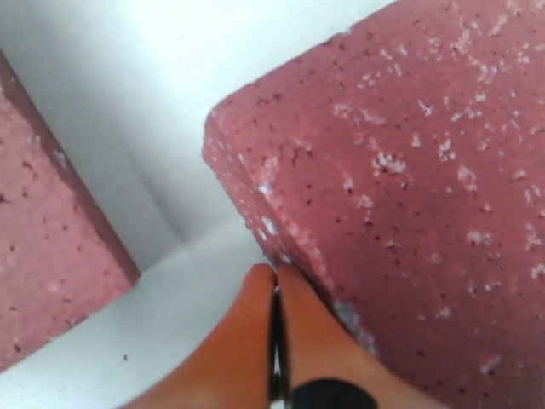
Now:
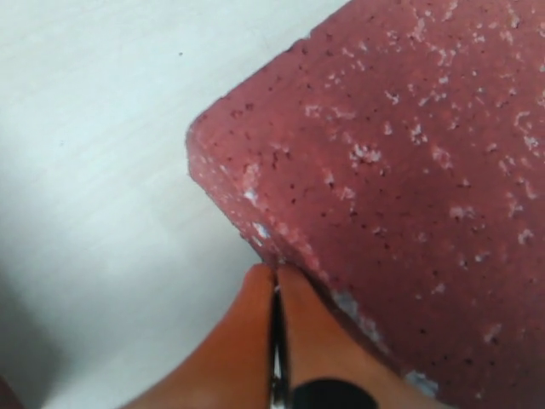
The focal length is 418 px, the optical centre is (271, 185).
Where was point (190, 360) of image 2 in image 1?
on the gripper
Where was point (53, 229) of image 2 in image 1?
[165, 121]
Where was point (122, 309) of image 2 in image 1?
[218, 202]
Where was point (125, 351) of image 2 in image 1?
[219, 239]
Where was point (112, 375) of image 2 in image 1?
[206, 257]
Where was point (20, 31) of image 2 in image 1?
out of view
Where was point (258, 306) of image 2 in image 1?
on the gripper
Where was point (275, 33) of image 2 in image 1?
out of view
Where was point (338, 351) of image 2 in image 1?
on the gripper
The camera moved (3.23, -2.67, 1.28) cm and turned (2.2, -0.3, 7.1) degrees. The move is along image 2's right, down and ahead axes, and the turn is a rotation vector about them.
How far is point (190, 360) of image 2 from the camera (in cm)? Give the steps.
Same point in image 1: it moves with the camera, so can't triangulate
Depth by eye ≈ 7.2 cm
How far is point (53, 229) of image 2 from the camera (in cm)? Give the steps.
Same point in image 1: (165, 121)
Lens distortion: small
Without the rotation = (165, 121) rotated by (-2.2, 0.3, -7.1) degrees = (162, 151)
Disparity in x = 162 - 53 = 109 px
Pixels from centre = 162 - 271 = -109 px
Depth = (focal length × move right - pixels from centre × move ahead) / disparity = (418 × 3.23 - (-109) × 1.28) / 109 = (1350.14 - (-139.52)) / 109 = 1489.66 / 109 = 13.7 cm
